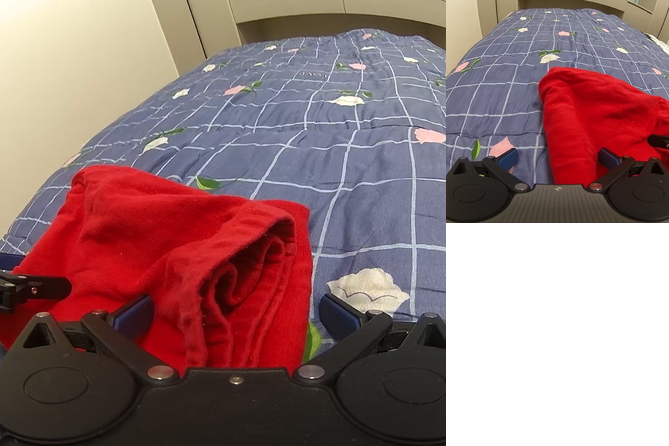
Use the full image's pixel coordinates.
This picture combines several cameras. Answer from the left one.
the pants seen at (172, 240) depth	14.4 centimetres
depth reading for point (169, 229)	14.6 centimetres
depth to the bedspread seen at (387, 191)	16.5 centimetres
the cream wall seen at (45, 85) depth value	88.5 centimetres
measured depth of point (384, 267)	12.8 centimetres
